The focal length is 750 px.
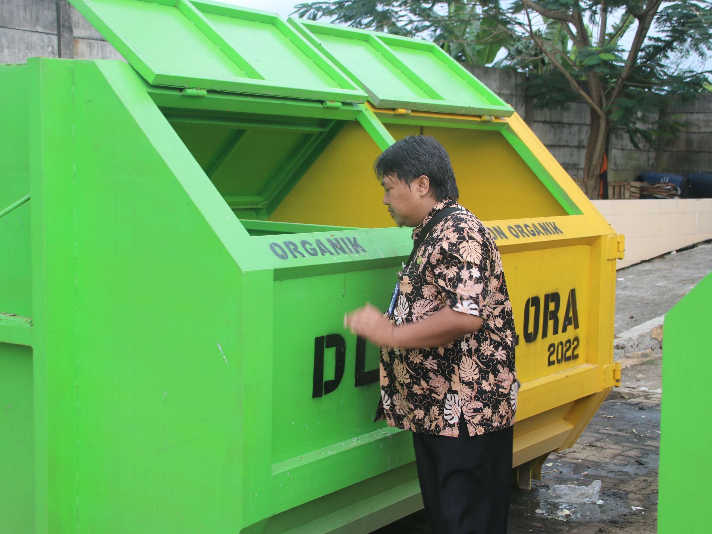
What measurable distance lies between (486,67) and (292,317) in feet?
26.4

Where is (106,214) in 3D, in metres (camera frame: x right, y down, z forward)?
(-0.66, -0.14, 1.97)

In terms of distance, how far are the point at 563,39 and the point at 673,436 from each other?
11.1m

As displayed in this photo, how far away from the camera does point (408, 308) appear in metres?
1.93

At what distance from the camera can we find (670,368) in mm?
1421

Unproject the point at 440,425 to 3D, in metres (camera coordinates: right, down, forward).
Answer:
(0.22, 0.40, 1.92)

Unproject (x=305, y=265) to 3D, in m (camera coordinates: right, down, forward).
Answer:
(-0.13, 0.00, 1.92)

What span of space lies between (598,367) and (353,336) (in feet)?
4.87

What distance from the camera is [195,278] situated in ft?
5.92

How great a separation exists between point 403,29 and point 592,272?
304 inches

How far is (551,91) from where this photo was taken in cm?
980

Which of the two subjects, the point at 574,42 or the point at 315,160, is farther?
the point at 574,42

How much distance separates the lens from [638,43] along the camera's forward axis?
368 inches

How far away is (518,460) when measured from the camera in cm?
298

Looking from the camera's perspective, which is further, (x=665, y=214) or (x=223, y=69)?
(x=665, y=214)

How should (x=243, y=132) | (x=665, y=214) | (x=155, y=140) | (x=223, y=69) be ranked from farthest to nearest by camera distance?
1. (x=665, y=214)
2. (x=243, y=132)
3. (x=223, y=69)
4. (x=155, y=140)

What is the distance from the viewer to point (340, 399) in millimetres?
2127

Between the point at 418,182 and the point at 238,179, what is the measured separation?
1.32m

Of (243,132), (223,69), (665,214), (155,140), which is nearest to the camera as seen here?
(155,140)

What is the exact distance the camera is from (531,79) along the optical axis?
984cm

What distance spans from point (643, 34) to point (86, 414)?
908cm

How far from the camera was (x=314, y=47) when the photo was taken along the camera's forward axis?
270cm

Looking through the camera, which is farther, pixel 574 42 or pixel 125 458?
pixel 574 42
